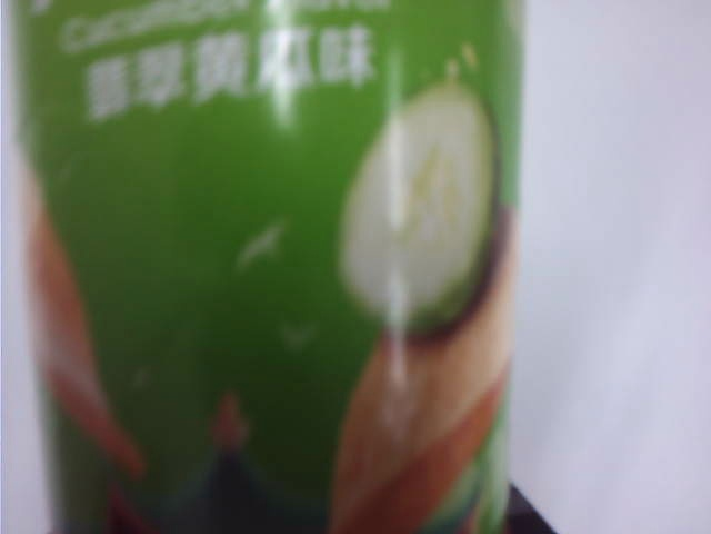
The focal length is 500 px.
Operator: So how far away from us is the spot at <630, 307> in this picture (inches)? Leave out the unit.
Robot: 5.5
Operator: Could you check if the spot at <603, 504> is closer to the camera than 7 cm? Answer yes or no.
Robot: no
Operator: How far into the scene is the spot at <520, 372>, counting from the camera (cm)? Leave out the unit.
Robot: 14.2
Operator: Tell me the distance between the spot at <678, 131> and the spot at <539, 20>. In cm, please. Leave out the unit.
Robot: 4.6
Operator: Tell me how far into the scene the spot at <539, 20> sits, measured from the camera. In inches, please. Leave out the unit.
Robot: 4.8
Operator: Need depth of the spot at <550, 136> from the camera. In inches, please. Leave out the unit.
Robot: 5.1
